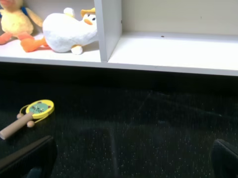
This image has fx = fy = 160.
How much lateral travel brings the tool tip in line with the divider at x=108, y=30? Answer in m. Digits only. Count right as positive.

-0.054

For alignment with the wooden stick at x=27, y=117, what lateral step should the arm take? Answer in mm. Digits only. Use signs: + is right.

-199

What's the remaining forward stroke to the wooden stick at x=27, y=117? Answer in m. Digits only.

0.160

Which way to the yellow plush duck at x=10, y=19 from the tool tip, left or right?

left

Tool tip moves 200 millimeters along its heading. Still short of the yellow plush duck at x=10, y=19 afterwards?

yes

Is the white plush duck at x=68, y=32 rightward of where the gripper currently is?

no

